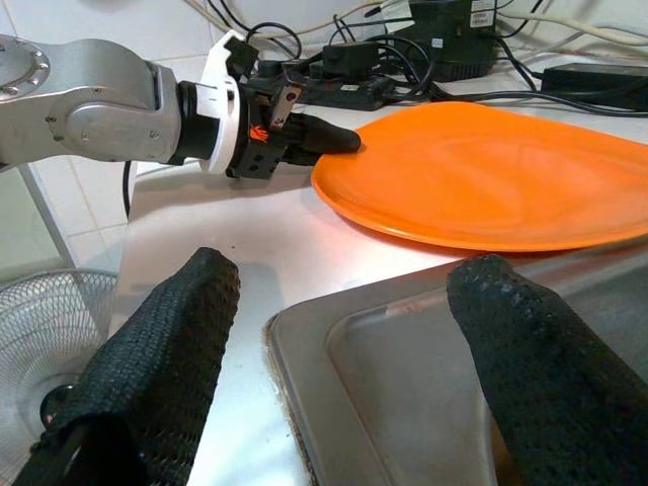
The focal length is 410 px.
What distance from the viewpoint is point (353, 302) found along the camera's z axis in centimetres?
18.7

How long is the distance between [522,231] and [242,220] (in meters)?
0.173

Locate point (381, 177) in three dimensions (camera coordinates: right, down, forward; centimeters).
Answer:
(4.2, -4.4, 29.8)

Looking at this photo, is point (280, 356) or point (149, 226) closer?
point (280, 356)

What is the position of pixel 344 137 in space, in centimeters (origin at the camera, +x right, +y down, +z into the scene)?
(1.6, -7.8, 31.8)

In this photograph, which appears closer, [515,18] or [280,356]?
[280,356]

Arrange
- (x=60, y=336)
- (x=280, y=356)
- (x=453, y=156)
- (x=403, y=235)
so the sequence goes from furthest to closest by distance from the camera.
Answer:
(x=60, y=336), (x=453, y=156), (x=403, y=235), (x=280, y=356)

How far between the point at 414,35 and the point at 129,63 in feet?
1.656

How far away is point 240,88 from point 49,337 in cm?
70.9

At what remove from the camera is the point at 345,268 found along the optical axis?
0.706 feet

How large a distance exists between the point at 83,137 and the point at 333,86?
366 millimetres

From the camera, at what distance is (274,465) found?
126 millimetres

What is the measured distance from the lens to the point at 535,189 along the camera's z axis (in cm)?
26.8

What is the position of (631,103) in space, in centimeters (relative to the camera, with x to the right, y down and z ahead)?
(32.4, -14.0, 42.5)

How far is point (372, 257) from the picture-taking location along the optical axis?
0.731ft

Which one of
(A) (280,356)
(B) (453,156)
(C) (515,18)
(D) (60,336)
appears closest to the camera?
(A) (280,356)

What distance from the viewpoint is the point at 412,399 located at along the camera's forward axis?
14.2cm

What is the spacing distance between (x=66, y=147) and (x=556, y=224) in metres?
0.284

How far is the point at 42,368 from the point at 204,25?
65.2cm

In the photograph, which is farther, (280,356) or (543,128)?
(543,128)

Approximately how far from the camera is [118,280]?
22.4cm

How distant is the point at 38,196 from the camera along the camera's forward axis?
0.752m

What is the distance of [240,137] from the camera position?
0.871 feet
